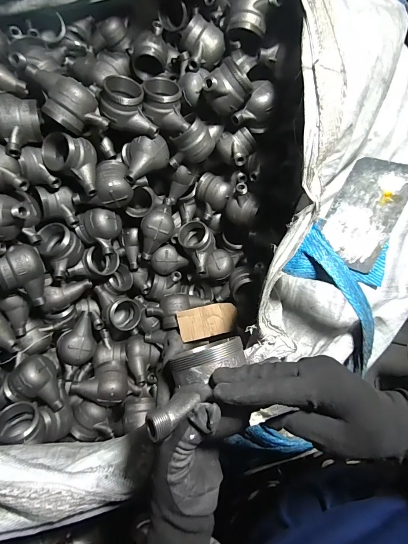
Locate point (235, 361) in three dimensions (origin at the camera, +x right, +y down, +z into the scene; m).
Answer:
(0.030, 0.084, 0.294)

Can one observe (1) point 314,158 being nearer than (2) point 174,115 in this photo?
Yes

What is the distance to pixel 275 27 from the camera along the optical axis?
0.553m

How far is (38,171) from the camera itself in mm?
608

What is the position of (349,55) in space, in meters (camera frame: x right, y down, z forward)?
(0.234, -0.348, 0.480)

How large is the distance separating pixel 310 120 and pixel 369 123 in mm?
167

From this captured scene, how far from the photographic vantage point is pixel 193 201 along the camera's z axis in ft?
2.627

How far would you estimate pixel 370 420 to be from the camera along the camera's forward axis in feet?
0.764

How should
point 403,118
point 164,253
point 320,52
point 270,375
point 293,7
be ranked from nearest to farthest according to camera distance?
point 270,375 → point 320,52 → point 293,7 → point 403,118 → point 164,253

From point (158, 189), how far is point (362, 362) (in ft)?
1.985

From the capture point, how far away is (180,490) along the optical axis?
0.265 m

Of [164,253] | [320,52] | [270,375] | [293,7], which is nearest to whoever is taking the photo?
[270,375]

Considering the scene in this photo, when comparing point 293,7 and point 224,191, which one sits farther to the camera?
point 224,191

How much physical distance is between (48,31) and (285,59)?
64.1 cm

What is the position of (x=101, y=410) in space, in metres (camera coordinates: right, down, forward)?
(-0.244, 0.327, 0.742)

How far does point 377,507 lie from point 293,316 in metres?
0.351

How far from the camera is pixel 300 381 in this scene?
243 millimetres

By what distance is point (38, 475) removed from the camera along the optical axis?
0.383 meters

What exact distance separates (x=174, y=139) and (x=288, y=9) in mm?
307

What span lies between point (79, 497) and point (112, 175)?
53.8 cm

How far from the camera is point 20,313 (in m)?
0.670

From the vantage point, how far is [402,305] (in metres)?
0.492

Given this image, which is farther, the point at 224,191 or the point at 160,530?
the point at 224,191
